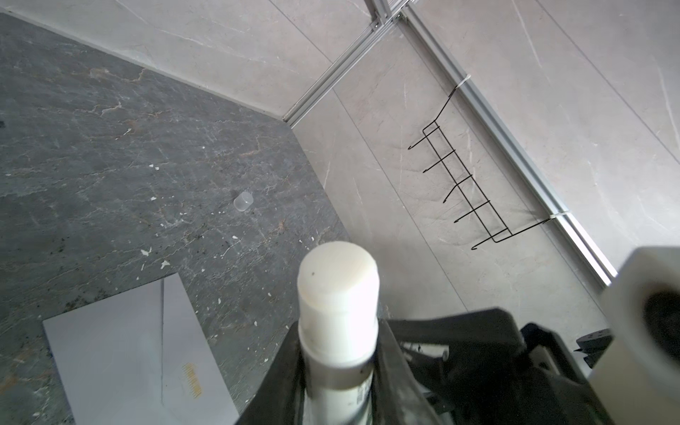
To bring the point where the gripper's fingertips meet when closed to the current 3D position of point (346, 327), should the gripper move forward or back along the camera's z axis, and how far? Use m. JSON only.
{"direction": "back", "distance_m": 0.035}

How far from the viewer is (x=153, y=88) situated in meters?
0.423

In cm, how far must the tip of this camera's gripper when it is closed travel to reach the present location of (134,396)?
25.1

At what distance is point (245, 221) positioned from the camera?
431mm

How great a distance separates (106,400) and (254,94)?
2.115ft

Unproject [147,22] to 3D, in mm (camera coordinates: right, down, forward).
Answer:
(-332, -287, 408)

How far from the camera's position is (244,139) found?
56.1 centimetres

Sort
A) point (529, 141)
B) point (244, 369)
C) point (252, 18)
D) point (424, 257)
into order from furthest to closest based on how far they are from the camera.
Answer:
1. point (424, 257)
2. point (529, 141)
3. point (252, 18)
4. point (244, 369)

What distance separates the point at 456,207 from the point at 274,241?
48.8 centimetres

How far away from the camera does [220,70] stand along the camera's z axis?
1.823 feet

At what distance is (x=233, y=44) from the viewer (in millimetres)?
524

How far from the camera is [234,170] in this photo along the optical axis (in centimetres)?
48.1

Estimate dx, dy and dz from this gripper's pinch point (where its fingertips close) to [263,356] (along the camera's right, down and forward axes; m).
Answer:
(-0.105, 0.151, 0.235)

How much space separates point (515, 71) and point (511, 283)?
492 mm

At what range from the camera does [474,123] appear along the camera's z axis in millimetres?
620

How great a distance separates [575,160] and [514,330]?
2.073ft

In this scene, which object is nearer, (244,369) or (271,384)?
(271,384)

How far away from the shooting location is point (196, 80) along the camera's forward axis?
541mm

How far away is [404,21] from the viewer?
2.220 ft

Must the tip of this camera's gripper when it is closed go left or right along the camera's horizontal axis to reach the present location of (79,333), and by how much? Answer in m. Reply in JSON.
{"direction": "left", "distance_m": 0.230}

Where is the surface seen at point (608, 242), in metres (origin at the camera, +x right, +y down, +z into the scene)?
(0.593, 0.087, 0.523)

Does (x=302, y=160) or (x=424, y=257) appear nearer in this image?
(x=424, y=257)

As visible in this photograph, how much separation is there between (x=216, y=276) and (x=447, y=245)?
58.0cm

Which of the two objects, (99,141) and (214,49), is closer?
(99,141)

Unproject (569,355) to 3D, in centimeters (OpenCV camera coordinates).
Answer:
(11.5, 7.2, 11.9)

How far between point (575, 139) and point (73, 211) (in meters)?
0.876

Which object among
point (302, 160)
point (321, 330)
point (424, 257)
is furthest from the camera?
point (302, 160)
